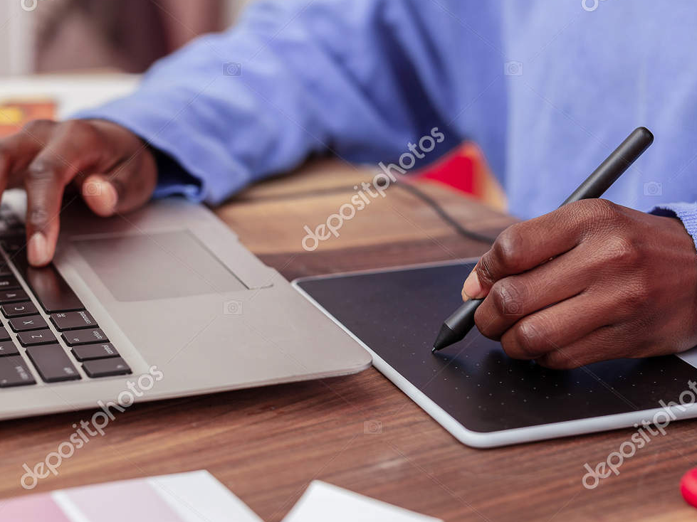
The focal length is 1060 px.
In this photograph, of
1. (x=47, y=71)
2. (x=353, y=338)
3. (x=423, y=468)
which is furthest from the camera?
(x=47, y=71)

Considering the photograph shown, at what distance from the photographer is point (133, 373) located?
57 cm

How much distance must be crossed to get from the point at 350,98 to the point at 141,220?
0.38m

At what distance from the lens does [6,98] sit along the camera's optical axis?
122 centimetres

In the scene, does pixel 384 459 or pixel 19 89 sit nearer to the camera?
pixel 384 459

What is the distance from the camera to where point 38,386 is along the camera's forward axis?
0.54 metres

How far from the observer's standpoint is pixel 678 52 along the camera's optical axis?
0.94m

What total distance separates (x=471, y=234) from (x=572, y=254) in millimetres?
302

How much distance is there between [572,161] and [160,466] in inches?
27.3

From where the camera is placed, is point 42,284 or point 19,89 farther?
point 19,89

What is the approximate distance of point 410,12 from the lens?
120 cm

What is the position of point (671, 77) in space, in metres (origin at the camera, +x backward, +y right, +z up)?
(-0.95, 0.28, 0.16)

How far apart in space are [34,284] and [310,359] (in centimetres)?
21

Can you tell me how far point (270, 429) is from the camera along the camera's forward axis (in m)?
0.56

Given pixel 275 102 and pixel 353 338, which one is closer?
pixel 353 338

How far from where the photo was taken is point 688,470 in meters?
0.54

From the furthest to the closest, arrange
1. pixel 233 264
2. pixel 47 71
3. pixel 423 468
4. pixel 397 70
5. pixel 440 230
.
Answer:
pixel 47 71
pixel 397 70
pixel 440 230
pixel 233 264
pixel 423 468

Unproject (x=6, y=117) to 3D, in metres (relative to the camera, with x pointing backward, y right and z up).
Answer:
(-1.15, -0.37, 0.16)

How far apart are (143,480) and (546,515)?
189 millimetres

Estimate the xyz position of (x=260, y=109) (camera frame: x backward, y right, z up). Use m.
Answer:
(-1.07, -0.09, 0.15)

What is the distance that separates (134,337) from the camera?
610mm

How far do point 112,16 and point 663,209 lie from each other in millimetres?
2488

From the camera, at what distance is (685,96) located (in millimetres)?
933
